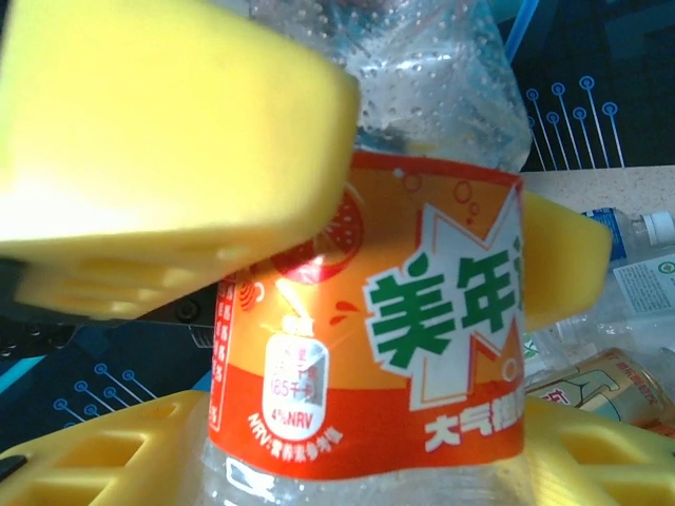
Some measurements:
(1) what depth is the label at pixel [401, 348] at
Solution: around 0.053 m
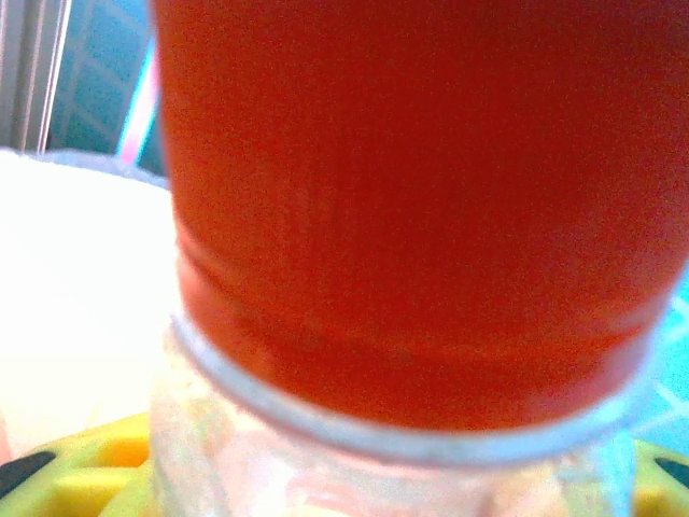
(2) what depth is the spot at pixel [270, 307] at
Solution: around 0.132 m
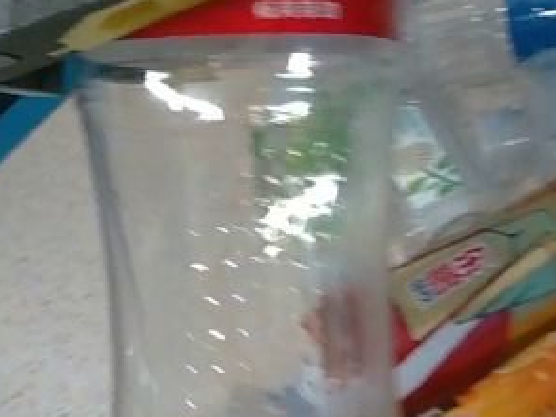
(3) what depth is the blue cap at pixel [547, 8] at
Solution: around 0.420 m
